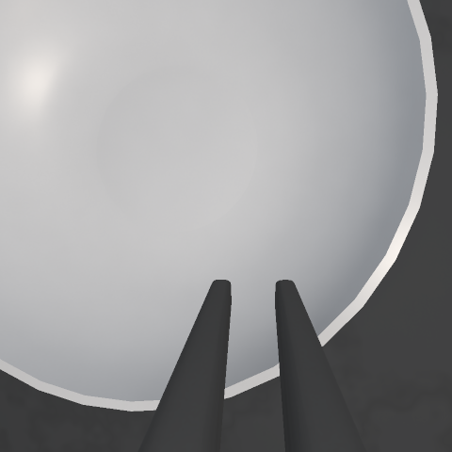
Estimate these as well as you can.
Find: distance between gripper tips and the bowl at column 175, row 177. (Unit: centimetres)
7 centimetres.
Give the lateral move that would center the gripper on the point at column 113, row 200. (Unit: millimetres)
Left 63 millimetres.
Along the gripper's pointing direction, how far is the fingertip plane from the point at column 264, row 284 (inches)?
1 inch.
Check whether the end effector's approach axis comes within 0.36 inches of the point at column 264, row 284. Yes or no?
No.
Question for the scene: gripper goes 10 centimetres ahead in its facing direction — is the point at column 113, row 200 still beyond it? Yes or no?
No.
